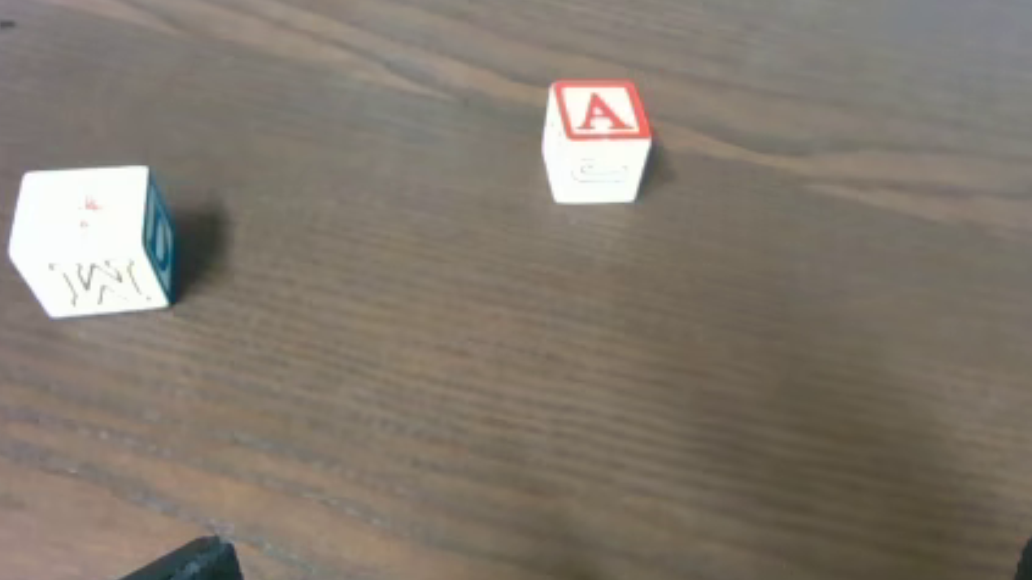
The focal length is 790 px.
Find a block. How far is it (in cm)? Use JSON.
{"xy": [91, 247], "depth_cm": 20.2}
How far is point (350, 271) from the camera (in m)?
0.245
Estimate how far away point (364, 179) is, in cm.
26.7
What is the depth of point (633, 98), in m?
0.269
